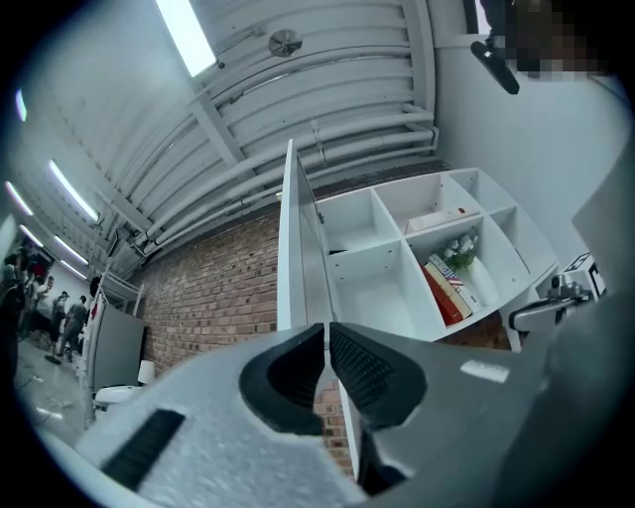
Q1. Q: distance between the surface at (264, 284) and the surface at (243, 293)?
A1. 6.5 in.

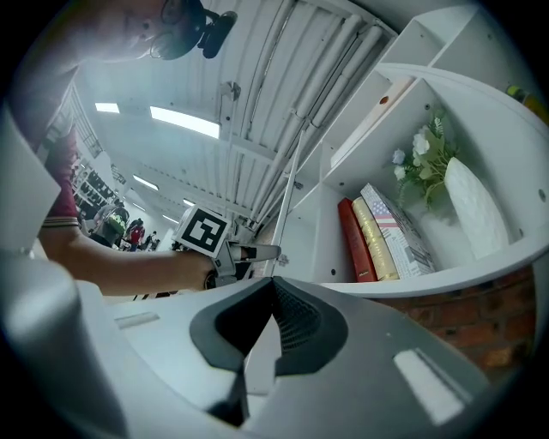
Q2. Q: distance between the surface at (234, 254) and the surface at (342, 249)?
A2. 10.8 in.

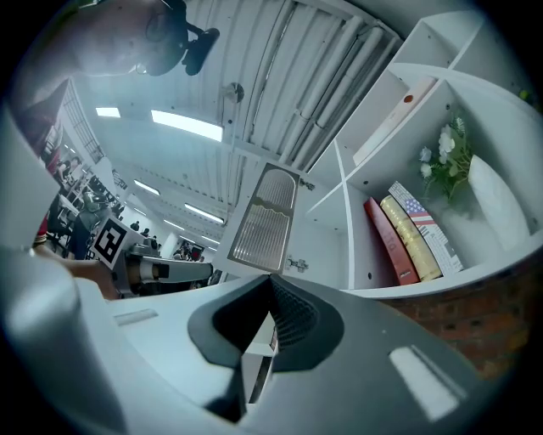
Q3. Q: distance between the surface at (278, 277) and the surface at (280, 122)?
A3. 68.8 in.

